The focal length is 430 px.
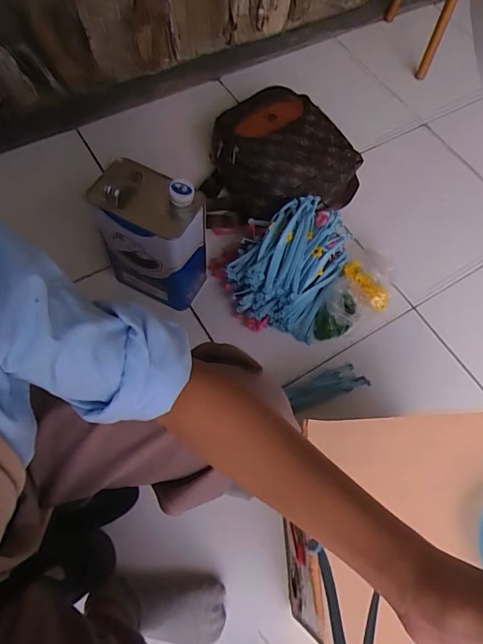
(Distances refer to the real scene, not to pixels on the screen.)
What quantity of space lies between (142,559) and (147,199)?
55.7 centimetres

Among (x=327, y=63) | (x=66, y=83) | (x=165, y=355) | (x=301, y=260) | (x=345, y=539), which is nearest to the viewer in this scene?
(x=345, y=539)

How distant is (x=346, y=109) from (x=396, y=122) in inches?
5.86

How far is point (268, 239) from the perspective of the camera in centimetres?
80.7

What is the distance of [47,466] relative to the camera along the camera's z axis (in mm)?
452

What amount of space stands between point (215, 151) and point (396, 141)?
446mm

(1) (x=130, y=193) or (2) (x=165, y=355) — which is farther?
(1) (x=130, y=193)

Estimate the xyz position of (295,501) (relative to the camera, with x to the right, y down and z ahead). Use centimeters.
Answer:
(3.3, 10.8, 26.1)

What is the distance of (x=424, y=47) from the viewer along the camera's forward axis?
107.9 centimetres

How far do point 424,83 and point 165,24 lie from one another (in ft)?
2.22

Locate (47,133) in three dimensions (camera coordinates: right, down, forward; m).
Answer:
(-0.437, -0.423, 0.973)

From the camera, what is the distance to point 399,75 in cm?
114.2

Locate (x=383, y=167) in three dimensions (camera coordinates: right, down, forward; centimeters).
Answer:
(32.6, -35.4, 99.4)

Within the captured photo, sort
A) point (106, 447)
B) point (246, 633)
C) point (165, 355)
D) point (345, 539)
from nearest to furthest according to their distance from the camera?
1. point (345, 539)
2. point (165, 355)
3. point (106, 447)
4. point (246, 633)

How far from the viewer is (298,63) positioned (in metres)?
1.10

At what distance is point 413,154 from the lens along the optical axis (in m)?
1.02

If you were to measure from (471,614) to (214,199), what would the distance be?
0.82 meters

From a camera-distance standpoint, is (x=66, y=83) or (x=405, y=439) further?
(x=66, y=83)

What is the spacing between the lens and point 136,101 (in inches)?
39.05

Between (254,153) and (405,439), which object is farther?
(254,153)

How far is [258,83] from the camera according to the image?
3.603 ft

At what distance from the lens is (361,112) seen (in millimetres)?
1172

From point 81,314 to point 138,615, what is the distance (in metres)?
0.47
